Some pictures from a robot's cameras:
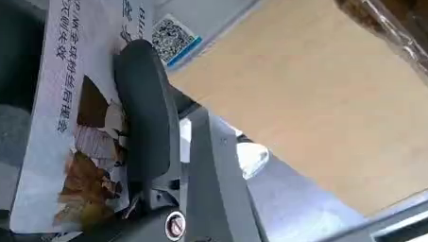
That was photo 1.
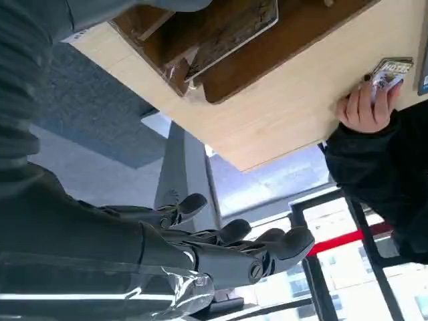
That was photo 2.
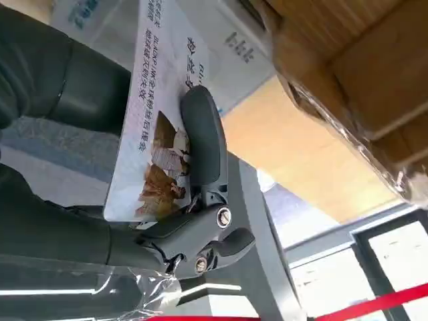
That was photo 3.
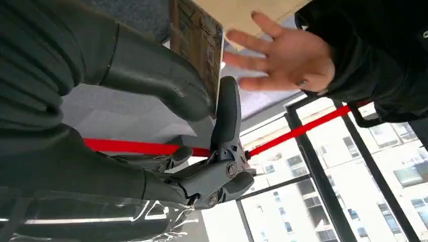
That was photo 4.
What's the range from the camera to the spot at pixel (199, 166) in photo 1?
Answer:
145.6 cm.
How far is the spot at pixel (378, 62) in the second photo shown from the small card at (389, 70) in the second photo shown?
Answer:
3.1 cm.
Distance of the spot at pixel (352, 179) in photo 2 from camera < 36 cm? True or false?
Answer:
False.
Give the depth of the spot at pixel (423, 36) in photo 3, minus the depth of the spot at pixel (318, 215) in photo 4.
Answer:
-308.0 cm.
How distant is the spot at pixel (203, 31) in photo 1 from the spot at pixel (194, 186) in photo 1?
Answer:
126.8 cm.
